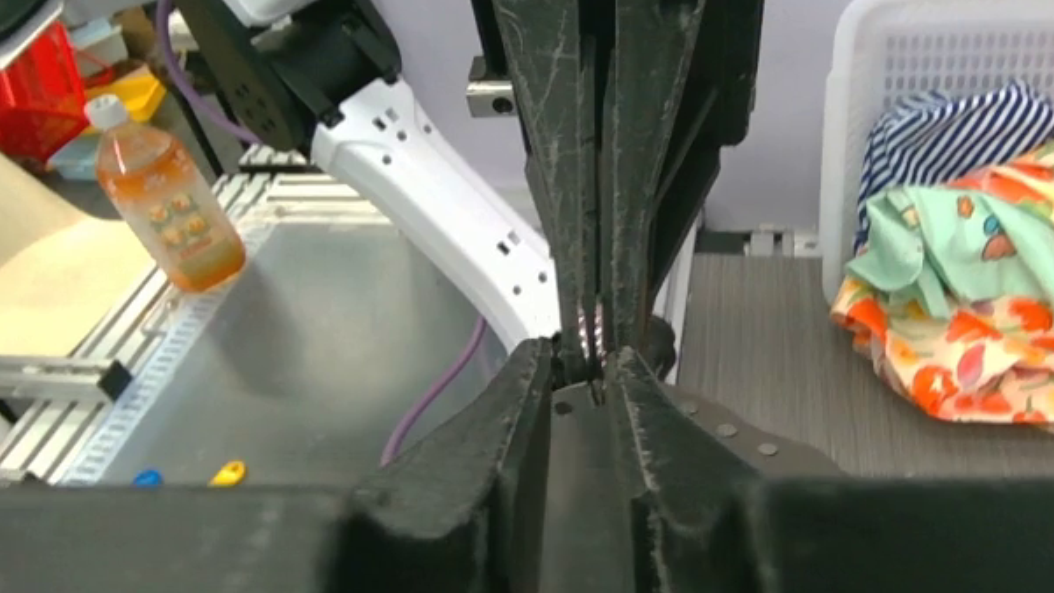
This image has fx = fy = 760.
<question>What's the biggest dimension of the bottle (cm)?</question>
<answer>20.0 centimetres</answer>
<question>6 centimetres of clearance, enough for the bottle?</question>
<answer>No</answer>
<question>Distance of the bottle from the lens (cm)?</question>
<answer>68.3 centimetres</answer>
